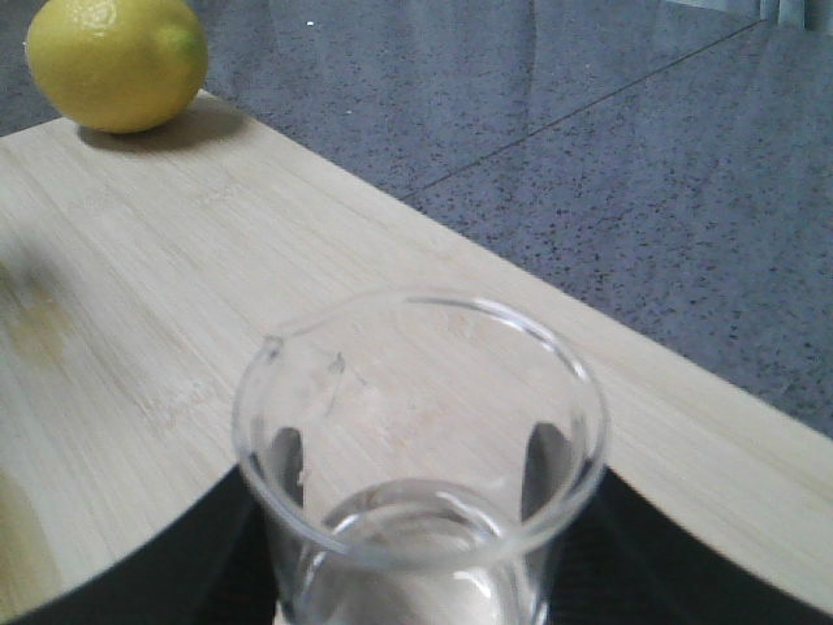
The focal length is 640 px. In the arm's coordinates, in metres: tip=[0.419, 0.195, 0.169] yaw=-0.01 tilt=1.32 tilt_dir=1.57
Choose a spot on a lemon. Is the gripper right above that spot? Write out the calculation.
Lemon: pixel (120, 65)
Where the gripper would land: (428, 512)
Offset right in the image ≈ -0.115 m
Offset up in the image ≈ 0.187 m
Image right, in the arm's axes = (cos(yaw), sin(yaw)) = (cos(-0.01), sin(-0.01)) = (1.000, -0.010)
Image up, in the arm's axes = (-sin(yaw), cos(yaw)) = (0.010, 1.000)
Move = offset right × image right + offset up × image up = -0.115 × (1.000, -0.010) + 0.187 × (0.010, 1.000) = (-0.113, 0.188) m
Target = tip + move = (0.419, 0.195) + (-0.113, 0.188) = (0.306, 0.383) m
Length of the move = √((-0.113)² + 0.188²) = 0.219 m
Lined up (within 0.02 m)? 0.219 ≥ 0.02, so no
